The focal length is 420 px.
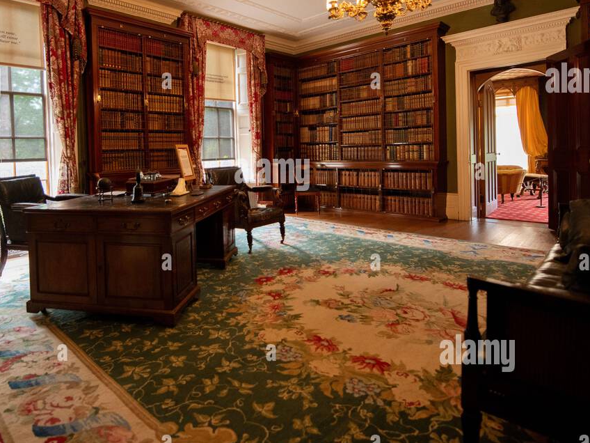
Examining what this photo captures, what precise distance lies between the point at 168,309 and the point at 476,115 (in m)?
6.31

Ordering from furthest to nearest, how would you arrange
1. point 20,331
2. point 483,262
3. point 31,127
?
point 31,127, point 483,262, point 20,331

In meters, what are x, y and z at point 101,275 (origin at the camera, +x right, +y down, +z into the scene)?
(-1.38, 0.38, 2.90)

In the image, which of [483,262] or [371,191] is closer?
[483,262]

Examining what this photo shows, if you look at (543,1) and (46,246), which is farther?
(543,1)

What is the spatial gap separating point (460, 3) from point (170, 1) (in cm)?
465

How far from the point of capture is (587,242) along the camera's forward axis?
2.81 m

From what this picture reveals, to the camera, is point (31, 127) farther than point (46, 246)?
Yes

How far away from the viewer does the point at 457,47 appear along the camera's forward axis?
6.91 meters

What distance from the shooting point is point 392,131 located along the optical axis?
304 inches

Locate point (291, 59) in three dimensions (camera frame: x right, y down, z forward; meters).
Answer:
(-0.08, -3.50, 8.82)

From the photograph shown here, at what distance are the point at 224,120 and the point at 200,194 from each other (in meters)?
4.68

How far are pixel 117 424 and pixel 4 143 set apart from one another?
4751mm

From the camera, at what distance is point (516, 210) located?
8533 mm

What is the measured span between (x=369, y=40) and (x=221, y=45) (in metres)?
2.77

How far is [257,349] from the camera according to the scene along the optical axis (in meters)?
2.60

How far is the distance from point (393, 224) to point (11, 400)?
5.76 m

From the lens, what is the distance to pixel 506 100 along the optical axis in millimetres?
12490

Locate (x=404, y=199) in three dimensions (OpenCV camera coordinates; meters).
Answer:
(1.96, -0.41, 7.62)

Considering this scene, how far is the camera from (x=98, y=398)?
2.07 m

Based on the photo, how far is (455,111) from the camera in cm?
708

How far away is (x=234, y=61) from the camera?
7946mm

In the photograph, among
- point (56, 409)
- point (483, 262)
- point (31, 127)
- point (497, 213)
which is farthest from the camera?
point (497, 213)
